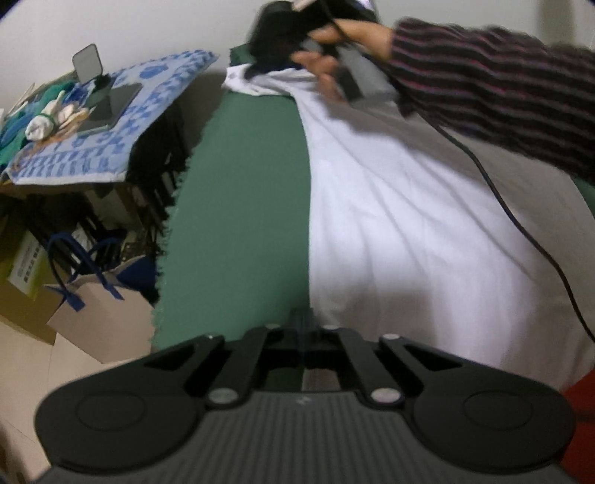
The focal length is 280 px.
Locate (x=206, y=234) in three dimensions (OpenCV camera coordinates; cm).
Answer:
(-8.1, -1.3, 21.6)

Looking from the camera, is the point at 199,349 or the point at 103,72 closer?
the point at 199,349

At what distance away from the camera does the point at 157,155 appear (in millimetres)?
555

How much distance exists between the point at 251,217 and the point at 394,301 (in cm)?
13.2

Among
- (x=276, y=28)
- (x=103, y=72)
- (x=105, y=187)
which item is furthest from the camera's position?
(x=103, y=72)

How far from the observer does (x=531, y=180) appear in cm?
27.4

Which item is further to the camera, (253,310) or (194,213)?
(194,213)

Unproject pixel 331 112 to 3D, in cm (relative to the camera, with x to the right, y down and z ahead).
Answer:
(3.2, -16.7, 30.9)

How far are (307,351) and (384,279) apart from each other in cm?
11.3

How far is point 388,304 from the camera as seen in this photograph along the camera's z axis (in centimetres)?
18.5

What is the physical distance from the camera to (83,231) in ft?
2.822

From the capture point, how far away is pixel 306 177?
0.842ft

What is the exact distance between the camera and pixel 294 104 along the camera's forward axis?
1.099ft

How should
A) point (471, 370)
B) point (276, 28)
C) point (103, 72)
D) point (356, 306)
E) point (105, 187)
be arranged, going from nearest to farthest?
point (471, 370) → point (356, 306) → point (276, 28) → point (105, 187) → point (103, 72)

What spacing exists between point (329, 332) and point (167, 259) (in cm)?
15.5

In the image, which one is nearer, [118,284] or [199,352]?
[199,352]

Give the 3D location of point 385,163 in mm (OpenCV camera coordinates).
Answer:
(79, -86, 261)

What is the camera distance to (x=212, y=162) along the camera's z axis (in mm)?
266

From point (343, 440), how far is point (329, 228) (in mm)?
178

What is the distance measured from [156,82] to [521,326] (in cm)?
65.6

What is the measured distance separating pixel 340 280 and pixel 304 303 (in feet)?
0.099

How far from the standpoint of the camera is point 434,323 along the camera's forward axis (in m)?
0.179

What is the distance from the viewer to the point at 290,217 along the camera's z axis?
229mm
